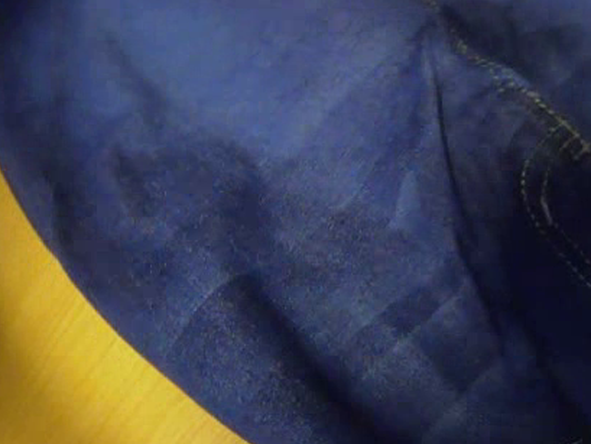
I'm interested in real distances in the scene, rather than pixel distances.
the spot at pixel (366, 349) to the spot at pixel (334, 249) straight line	36 millimetres.
the spot at pixel (448, 87) vs the spot at pixel (366, 349) nearer	The spot at pixel (366, 349).
depth to the spot at pixel (80, 182)	164 millimetres.
the spot at pixel (334, 249) z-depth	141 millimetres.
the spot at pixel (554, 156) depth value	138 millimetres.
the spot at pixel (260, 184) depth estimate	152 millimetres.
